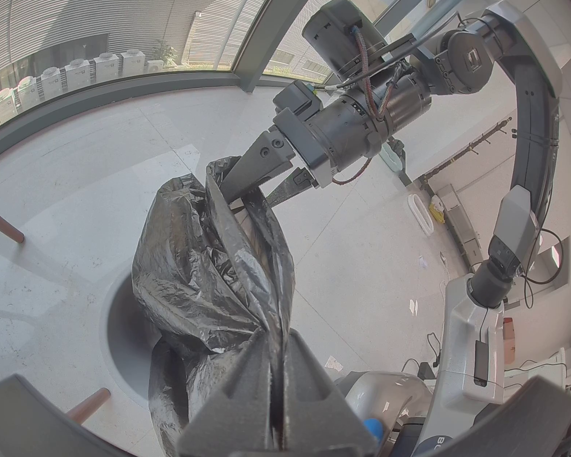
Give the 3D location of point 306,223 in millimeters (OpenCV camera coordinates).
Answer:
(83, -19, 748)

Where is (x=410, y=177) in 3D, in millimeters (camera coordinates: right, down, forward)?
(1429, -578, 1896)

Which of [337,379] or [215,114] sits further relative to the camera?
[215,114]

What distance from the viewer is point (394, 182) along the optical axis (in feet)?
5.528

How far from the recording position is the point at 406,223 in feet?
4.618

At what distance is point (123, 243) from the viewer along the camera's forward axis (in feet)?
1.193

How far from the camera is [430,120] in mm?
2010

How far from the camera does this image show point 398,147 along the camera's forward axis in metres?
2.004

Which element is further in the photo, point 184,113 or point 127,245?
point 184,113

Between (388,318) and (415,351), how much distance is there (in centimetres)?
36.8

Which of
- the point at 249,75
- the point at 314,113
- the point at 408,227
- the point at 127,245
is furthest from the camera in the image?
the point at 408,227

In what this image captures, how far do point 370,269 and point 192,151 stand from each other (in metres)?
0.921

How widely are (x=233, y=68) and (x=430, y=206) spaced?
9.476 feet

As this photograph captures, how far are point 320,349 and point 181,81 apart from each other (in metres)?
1.232

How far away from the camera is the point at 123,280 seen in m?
0.172

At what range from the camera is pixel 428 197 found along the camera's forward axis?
2.538 m

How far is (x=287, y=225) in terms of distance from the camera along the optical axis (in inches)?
27.20

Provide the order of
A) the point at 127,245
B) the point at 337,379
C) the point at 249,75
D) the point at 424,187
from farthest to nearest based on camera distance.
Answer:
the point at 424,187, the point at 249,75, the point at 337,379, the point at 127,245

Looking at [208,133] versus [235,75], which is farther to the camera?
[235,75]

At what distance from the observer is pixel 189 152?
582 millimetres

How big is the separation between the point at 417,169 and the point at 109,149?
97.88 inches

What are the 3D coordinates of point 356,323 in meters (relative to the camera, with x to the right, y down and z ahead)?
(0.285, 0.373, 0.677)

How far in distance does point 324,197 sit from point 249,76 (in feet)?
2.738
